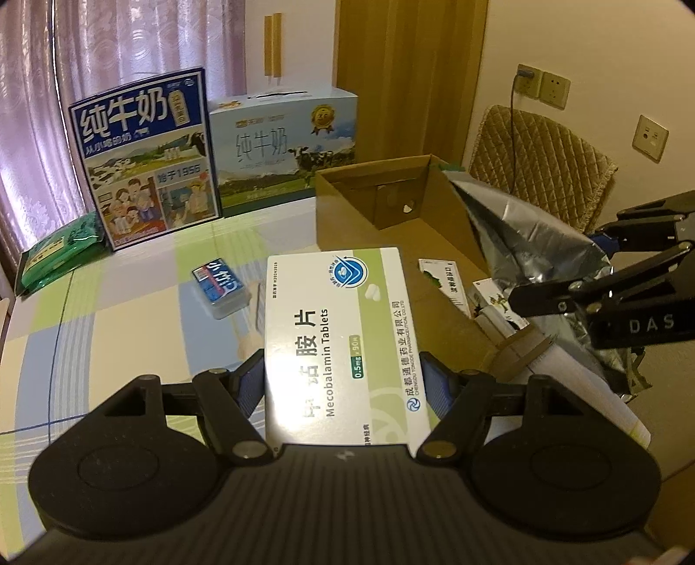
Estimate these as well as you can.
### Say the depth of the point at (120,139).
~37.4 centimeters.

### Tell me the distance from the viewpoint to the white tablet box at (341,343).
~14.1 centimeters.

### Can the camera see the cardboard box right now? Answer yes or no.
Yes.

